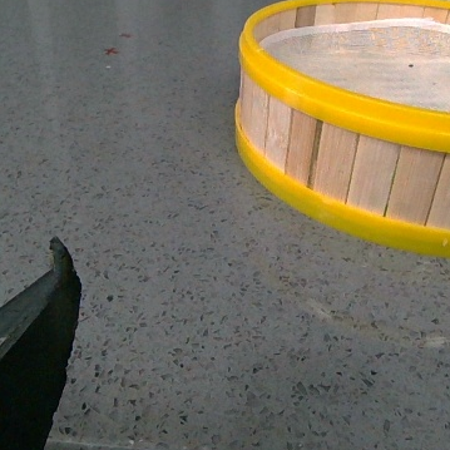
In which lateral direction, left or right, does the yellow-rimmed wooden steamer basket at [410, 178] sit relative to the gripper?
right
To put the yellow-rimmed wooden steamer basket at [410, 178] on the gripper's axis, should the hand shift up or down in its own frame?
down
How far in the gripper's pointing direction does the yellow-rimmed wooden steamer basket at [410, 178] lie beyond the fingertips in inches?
around 4.1 inches
